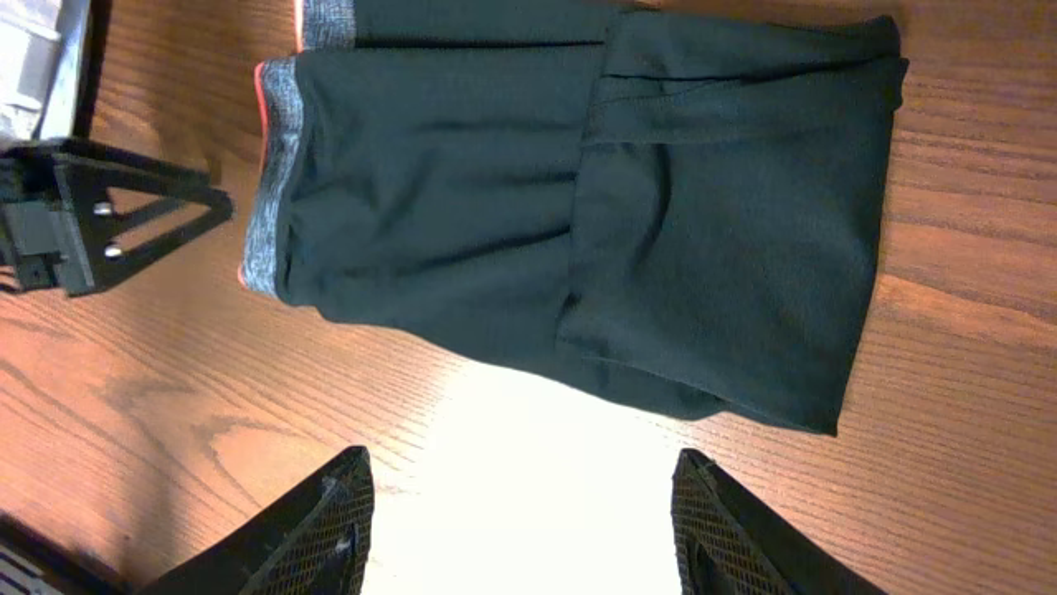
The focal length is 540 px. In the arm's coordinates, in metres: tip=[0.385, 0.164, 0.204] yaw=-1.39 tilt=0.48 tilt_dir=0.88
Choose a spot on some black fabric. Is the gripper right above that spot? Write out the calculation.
Black fabric: pixel (446, 205)
Spot straight below the gripper: (639, 345)
Error right in the image ≈ -0.116 m
Error up in the image ≈ 0.072 m
Image right, in the arm's axes = (cos(yaw), sin(yaw)) = (cos(-1.39), sin(-1.39)) = (0.180, -0.984)
Image up, in the arm's axes = (-sin(yaw), cos(yaw)) = (0.984, 0.180)
Move = error right · image right + error up · image up = -0.116 · (0.180, -0.984) + 0.072 · (0.984, 0.180) = (0.050, 0.127) m
New position = tip + move = (0.385, 0.164) + (0.050, 0.127) = (0.435, 0.291) m
Length of the move = √(0.050² + 0.127²) = 0.136 m
Lined up (within 0.02 m)? 0.136 ≥ 0.02, so no
